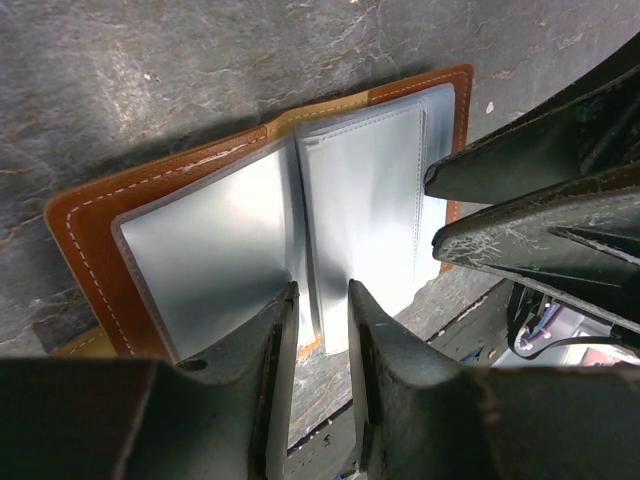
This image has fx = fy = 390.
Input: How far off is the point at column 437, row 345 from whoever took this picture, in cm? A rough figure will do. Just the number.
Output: 28
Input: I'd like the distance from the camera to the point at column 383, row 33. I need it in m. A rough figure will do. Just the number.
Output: 0.14
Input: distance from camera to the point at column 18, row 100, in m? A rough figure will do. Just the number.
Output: 0.08
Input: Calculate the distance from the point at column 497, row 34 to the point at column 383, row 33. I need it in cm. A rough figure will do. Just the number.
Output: 8
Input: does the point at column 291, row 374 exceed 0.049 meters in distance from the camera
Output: yes
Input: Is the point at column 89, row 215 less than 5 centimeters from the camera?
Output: no
